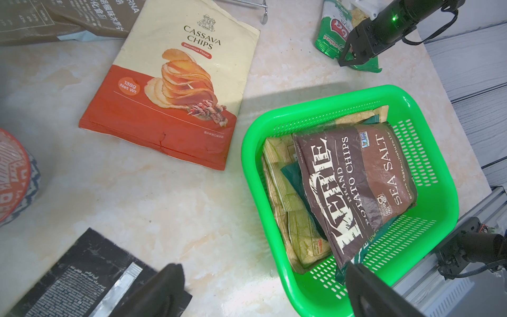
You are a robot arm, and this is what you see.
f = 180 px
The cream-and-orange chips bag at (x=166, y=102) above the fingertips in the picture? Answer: yes
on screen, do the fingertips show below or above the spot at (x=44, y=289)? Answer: above
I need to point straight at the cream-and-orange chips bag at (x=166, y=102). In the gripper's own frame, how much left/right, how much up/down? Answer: 14.1 cm left, 4.8 cm up
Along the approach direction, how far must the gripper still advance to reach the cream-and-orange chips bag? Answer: ~22.0 cm
